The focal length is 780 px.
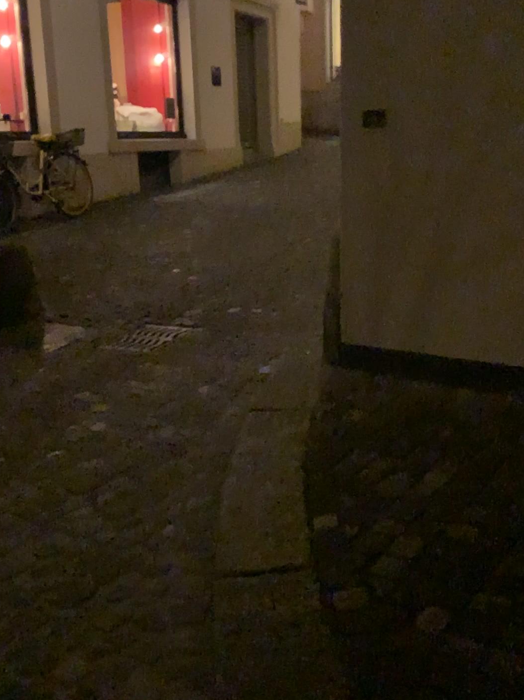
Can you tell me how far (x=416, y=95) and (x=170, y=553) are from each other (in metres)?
2.14

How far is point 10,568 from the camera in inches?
94.4

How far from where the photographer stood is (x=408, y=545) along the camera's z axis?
2225mm

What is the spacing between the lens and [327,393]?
3463 mm

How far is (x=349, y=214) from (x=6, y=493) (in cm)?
189

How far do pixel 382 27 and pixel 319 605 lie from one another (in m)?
2.42

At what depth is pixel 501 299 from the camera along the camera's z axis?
3.28m

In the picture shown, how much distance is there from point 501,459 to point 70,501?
151 cm

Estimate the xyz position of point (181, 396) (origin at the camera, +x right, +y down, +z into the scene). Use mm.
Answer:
(-372, 216, 3654)

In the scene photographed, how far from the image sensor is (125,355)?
14.3 feet

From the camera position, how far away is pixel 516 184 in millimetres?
3128

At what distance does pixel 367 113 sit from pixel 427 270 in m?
0.74

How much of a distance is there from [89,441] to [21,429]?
38cm

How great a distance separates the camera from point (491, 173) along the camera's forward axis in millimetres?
3179

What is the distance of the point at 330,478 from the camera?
105 inches

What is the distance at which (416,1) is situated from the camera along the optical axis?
3.19m

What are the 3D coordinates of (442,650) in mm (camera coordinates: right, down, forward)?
(410, 679, 1807)

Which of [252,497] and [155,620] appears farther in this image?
[252,497]

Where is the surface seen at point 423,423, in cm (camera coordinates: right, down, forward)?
(63, 28, 307)
